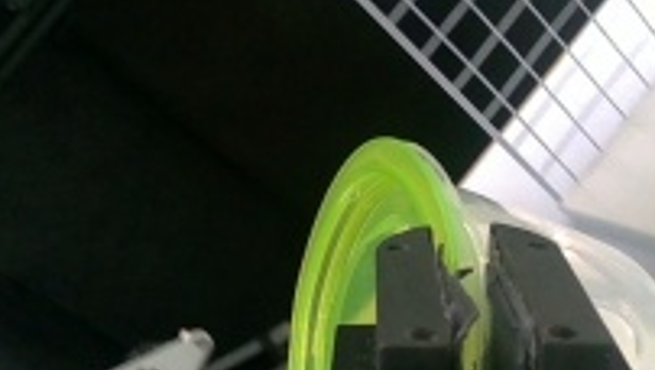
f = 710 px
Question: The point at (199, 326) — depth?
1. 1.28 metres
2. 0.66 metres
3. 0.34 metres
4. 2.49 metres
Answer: 1.

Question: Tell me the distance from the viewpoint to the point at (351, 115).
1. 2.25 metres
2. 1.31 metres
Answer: 2.

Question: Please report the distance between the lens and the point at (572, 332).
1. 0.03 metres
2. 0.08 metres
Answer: 2.

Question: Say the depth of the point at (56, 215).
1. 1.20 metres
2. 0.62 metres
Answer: 1.

